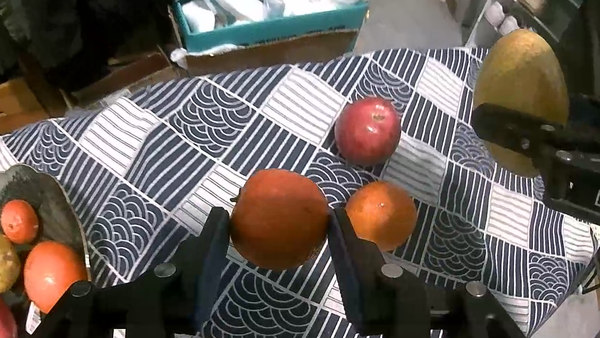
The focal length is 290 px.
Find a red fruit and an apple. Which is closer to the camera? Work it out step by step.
Red fruit: pixel (54, 266), depth: about 16.4 cm
Apple: pixel (366, 130), depth: about 26.2 cm
Comparison: 16.4 < 26.2
Answer: red fruit
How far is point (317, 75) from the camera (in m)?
0.34
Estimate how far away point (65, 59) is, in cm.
43.7
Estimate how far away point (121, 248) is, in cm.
21.8
